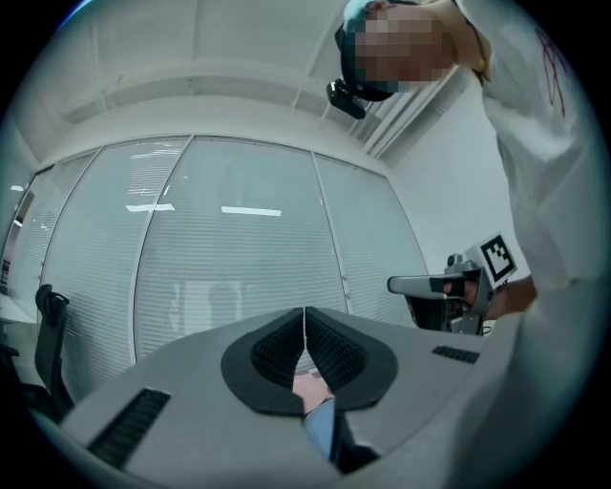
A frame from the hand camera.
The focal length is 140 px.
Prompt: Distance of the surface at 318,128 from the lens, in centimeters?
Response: 159.5 cm

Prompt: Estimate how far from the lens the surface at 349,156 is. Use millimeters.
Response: 1554 mm

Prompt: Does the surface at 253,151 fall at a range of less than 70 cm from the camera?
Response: no

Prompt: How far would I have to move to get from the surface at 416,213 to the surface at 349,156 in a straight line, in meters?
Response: 1.068 m

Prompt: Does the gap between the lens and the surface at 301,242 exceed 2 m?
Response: no

